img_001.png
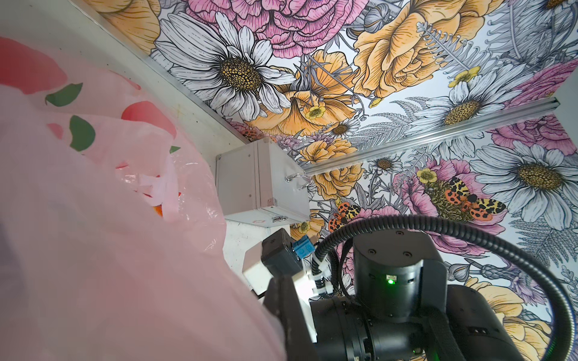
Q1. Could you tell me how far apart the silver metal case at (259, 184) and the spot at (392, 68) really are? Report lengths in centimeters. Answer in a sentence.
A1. A string stretched from the silver metal case at (259, 184) to the spot at (392, 68) would measure 44.0 centimeters.

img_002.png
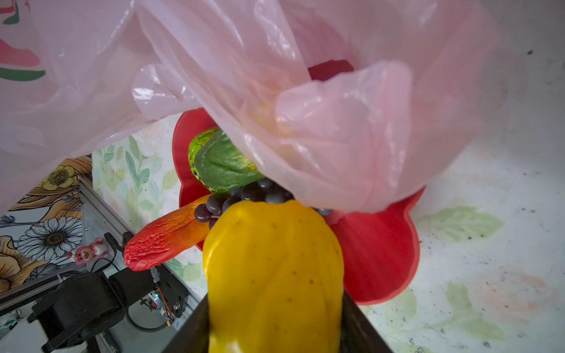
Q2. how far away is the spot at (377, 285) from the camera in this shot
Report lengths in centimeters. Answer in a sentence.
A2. The scene depth at the spot at (377, 285) is 15.8 centimeters.

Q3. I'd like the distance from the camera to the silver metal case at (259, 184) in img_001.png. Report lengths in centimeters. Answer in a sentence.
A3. Looking through the camera, the silver metal case at (259, 184) in img_001.png is about 45.4 centimeters away.

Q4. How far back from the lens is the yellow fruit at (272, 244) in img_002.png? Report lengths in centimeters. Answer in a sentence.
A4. Relative to the camera, the yellow fruit at (272, 244) in img_002.png sits at a depth of 7.2 centimeters.

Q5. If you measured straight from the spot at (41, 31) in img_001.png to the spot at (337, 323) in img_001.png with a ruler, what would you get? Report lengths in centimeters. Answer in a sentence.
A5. Between the spot at (41, 31) in img_001.png and the spot at (337, 323) in img_001.png, the distance is 50.0 centimeters.

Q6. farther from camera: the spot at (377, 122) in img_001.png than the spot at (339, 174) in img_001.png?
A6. No.

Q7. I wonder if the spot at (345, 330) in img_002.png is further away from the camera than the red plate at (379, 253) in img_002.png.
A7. No.

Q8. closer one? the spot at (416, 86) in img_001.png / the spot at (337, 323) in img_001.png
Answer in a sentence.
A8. Comparing the spot at (416, 86) in img_001.png and the spot at (337, 323) in img_001.png, the smaller distance from the camera belongs to the spot at (337, 323) in img_001.png.

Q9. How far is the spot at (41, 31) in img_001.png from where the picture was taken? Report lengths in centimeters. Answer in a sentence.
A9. The estimated depth of the spot at (41, 31) in img_001.png from the camera is 27.4 centimeters.

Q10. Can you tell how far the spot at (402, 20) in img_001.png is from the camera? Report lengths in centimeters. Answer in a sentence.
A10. The spot at (402, 20) in img_001.png has a depth from the camera of 42.0 centimeters.

